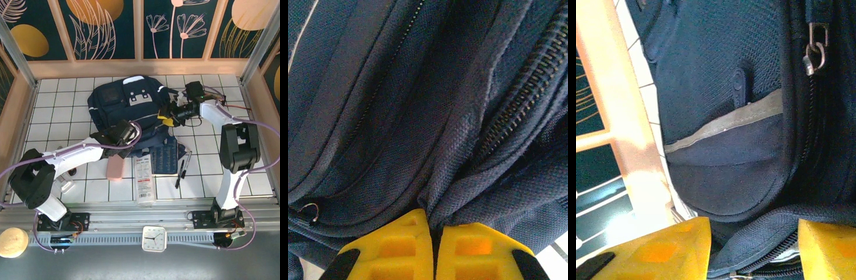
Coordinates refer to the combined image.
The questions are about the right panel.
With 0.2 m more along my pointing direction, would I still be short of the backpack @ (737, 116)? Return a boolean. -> false
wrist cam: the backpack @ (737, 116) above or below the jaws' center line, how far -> up 0.018 m
